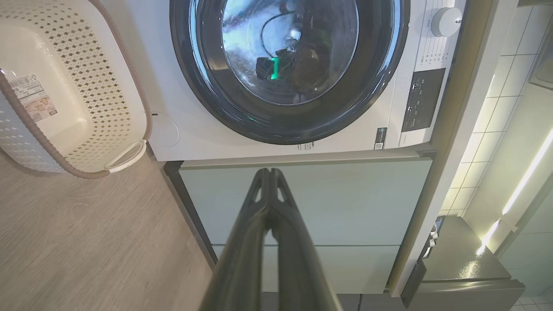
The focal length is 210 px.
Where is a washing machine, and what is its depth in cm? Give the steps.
Location: (281, 77)
Opposite edges: (145, 80), (446, 80)
Size in pixels = 446 - 145 = 301 px
Physical size ≈ 75.7 cm
Depth = focal length · physical size / size in pixels = 210 · 75.7 / 301 = 52.8 cm
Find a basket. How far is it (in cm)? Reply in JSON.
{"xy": [75, 115], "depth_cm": 46.2}
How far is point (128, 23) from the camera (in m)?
0.488
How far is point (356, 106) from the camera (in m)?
0.500
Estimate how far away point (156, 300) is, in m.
0.690
